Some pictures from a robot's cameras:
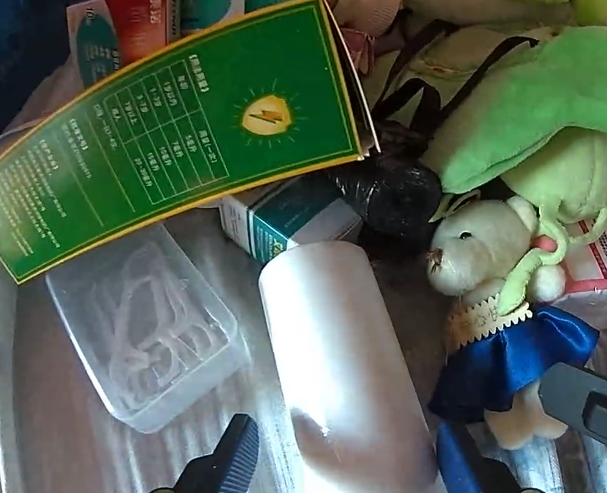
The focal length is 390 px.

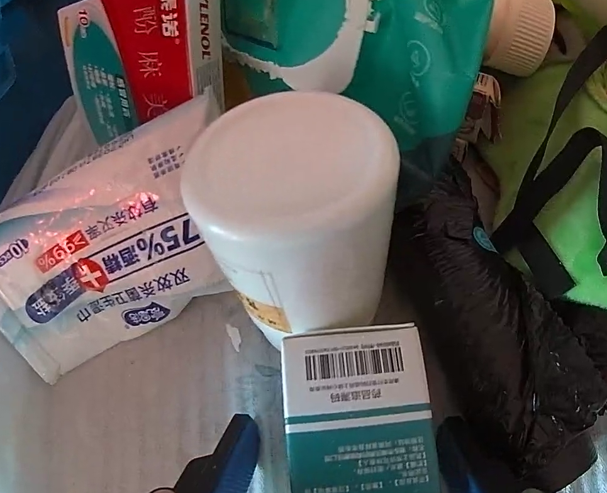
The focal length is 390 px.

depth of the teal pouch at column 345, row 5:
3 in
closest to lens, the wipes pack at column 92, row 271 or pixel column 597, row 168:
pixel column 597, row 168
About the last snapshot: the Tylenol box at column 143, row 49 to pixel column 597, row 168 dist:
6 in
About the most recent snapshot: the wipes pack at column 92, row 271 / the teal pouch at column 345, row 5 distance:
4 in
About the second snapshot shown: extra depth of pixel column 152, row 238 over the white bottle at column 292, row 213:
2 in
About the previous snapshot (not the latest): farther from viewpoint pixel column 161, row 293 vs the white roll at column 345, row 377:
pixel column 161, row 293
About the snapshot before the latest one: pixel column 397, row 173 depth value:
5 in
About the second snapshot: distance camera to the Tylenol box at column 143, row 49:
4 in
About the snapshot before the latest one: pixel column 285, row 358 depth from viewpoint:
5 in
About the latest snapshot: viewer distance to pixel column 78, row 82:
5 in
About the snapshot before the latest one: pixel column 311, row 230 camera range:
6 in
